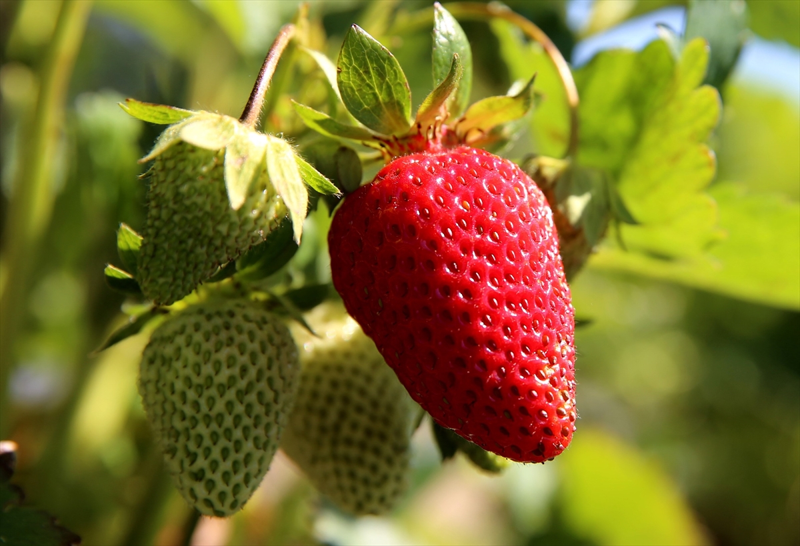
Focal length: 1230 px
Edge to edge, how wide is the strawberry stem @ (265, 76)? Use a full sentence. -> The real-world width of the strawberry stem @ (265, 76) is close to 2 millimeters.
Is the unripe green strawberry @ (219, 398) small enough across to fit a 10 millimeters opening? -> No.
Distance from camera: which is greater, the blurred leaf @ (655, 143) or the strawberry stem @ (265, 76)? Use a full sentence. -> Checking the blurred leaf @ (655, 143) against the strawberry stem @ (265, 76), the farther from the camera turns out to be the blurred leaf.
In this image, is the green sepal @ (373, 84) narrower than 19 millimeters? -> Yes.
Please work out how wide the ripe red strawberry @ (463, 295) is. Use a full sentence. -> For the ripe red strawberry @ (463, 295), the width is 25 millimeters.
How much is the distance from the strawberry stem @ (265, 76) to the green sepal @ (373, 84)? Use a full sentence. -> The distance separating the strawberry stem @ (265, 76) and the green sepal @ (373, 84) is roughly 14 millimeters.
